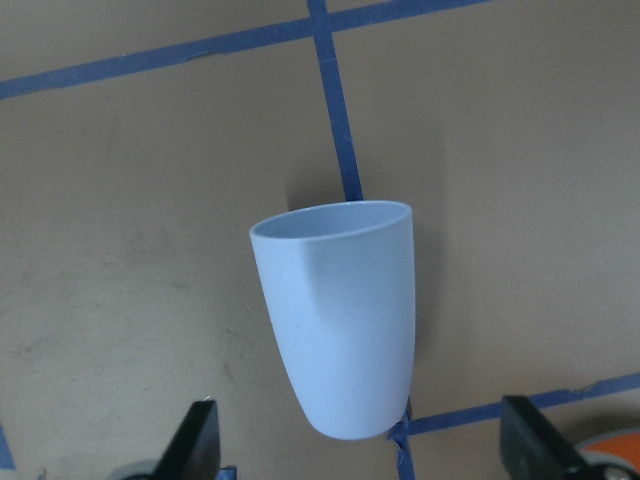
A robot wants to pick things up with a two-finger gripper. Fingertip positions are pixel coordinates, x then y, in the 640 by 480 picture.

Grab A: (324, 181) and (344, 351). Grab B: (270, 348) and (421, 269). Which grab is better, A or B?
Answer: B

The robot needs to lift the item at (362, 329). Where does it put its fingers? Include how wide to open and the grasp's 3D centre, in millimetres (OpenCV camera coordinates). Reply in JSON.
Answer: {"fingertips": [[253, 318], [423, 310]], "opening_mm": 90, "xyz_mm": [9, 38, 245]}

